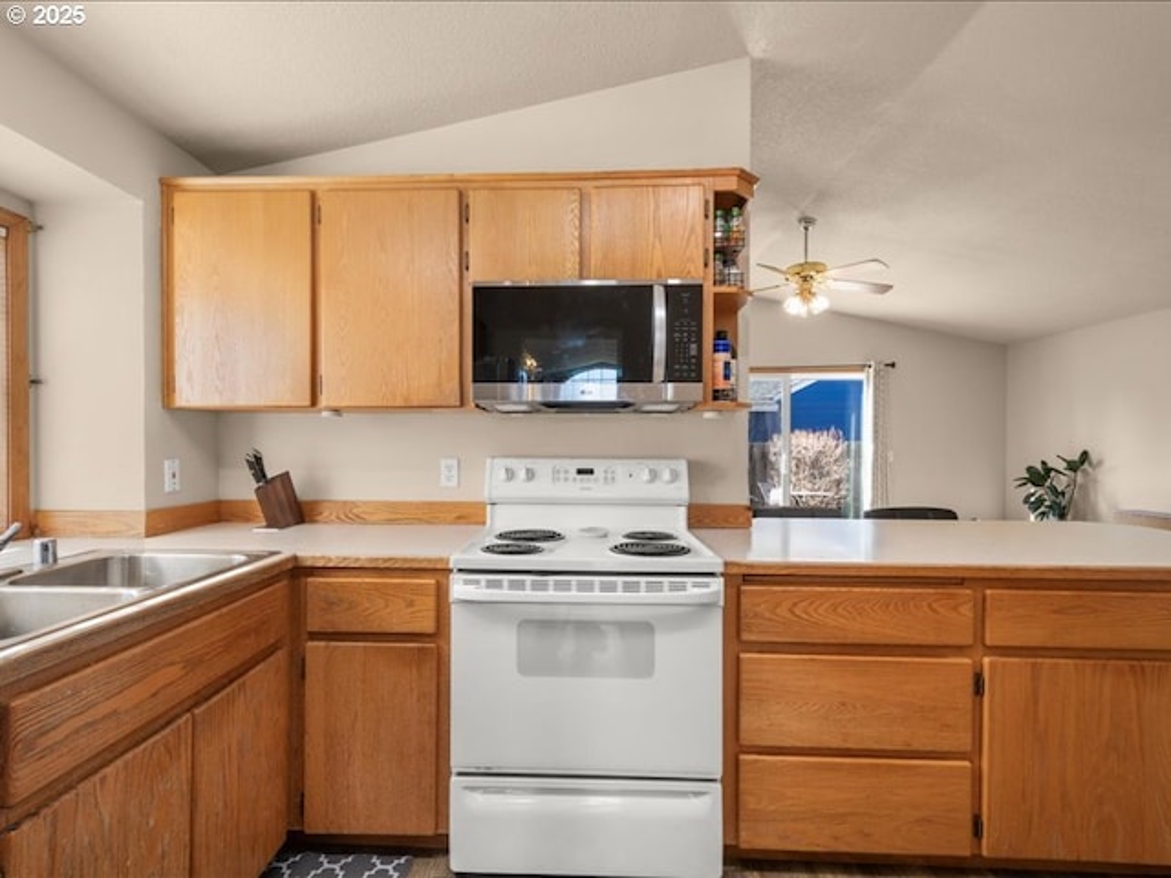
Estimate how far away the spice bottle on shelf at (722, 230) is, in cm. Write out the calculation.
Opposite edges: (721, 208), (721, 246)
Actual size: about 12.5 cm
Size in the image = 246 - 208 = 38 px
Focal length: about 630 px
Distance from the camera = focal length * actual size / size in the image = 630 * 12.5 / 38 = 207.2 cm
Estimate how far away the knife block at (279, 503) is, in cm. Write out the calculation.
Opposite edges: (272, 476), (287, 528)
Actual size: about 19.2 cm
Size in the image = sqrt((287 - 272)^2 + (528 - 476)^2) = 54 px
Distance from the camera = focal length * actual size / size in the image = 630 * 19.2 / 54 = 224.0 cm
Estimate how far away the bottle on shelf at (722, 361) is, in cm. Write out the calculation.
Opposite edges: (724, 329), (724, 401)
Actual size: about 23.7 cm
Size in the image = 401 - 329 = 72 px
Distance from the camera = focal length * actual size / size in the image = 630 * 23.7 / 72 = 207.4 cm
